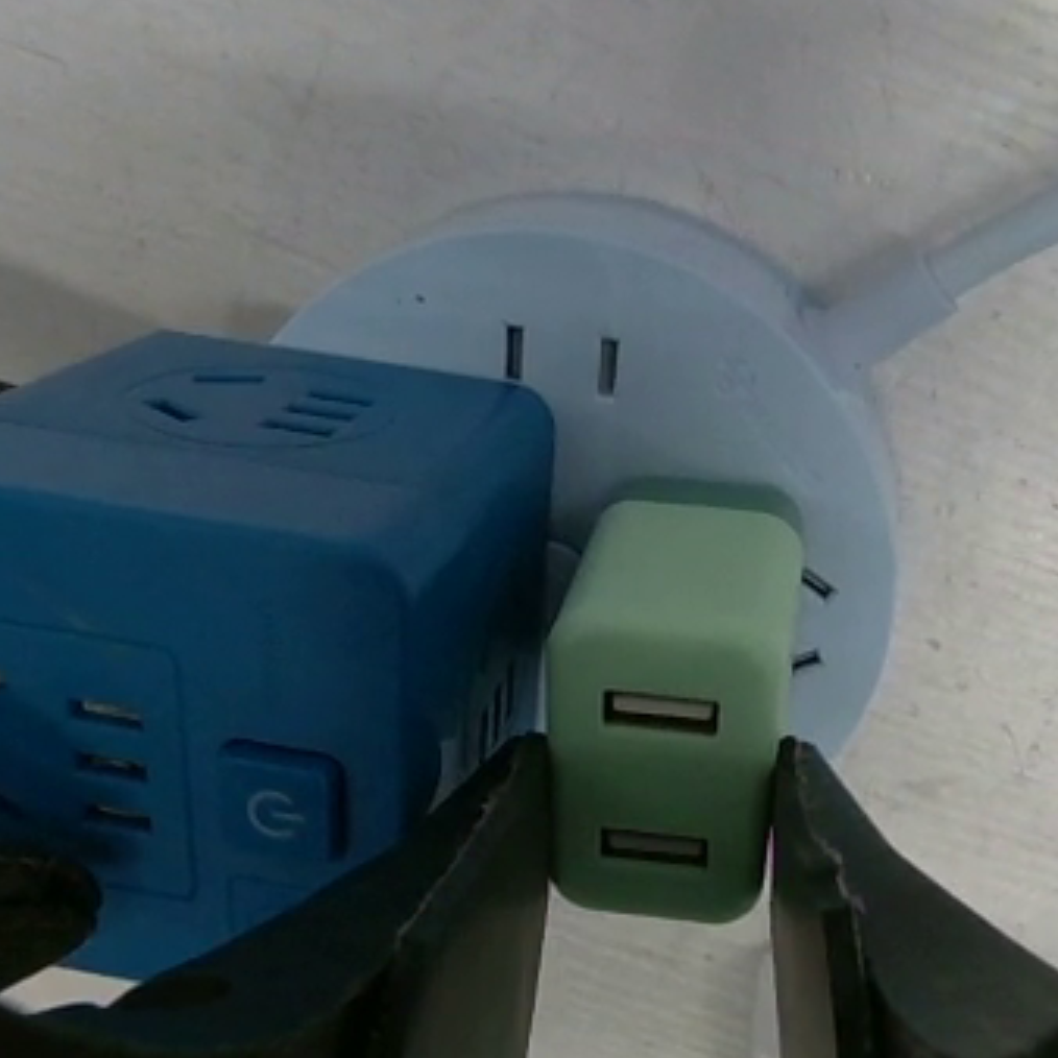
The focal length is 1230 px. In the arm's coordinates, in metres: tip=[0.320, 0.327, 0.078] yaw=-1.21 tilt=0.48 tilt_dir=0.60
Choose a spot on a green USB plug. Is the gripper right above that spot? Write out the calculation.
Green USB plug: at (668, 646)
Spot straight below the gripper: (662, 768)
Offset right in the image ~ 0.003 m
Offset up in the image ~ 0.022 m
Image right, in the arm's axes = (cos(yaw), sin(yaw)) = (cos(-1.21), sin(-1.21)) = (0.353, -0.936)
Image up, in the arm's axes = (-sin(yaw), cos(yaw)) = (0.936, 0.353)
Move = offset right * image right + offset up * image up = 0.003 * (0.353, -0.936) + 0.022 * (0.936, 0.353) = (0.022, 0.005) m
Target = tip + move = (0.320, 0.327) + (0.022, 0.005) = (0.342, 0.332) m
Length of the move = sqrt(0.022**2 + 0.005**2) = 0.023 m
Lined up (within 0.02 m)? 0.023 >= 0.02, so no
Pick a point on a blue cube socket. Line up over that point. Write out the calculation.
Blue cube socket: at (195, 599)
Spot straight below the gripper: (662, 768)
Offset right in the image ~ -0.040 m
Offset up in the image ~ 0.031 m
Image right, in the arm's axes = (cos(yaw), sin(yaw)) = (cos(-1.21), sin(-1.21)) = (0.353, -0.936)
Image up, in the arm's axes = (-sin(yaw), cos(yaw)) = (0.936, 0.353)
Move = offset right * image right + offset up * image up = -0.040 * (0.353, -0.936) + 0.031 * (0.936, 0.353) = (0.015, 0.048) m
Target = tip + move = (0.320, 0.327) + (0.015, 0.048) = (0.335, 0.375) m
Length of the move = sqrt(0.015**2 + 0.048**2) = 0.050 m
Lined up before the move (within 0.02 m)? 0.050 >= 0.02, so no
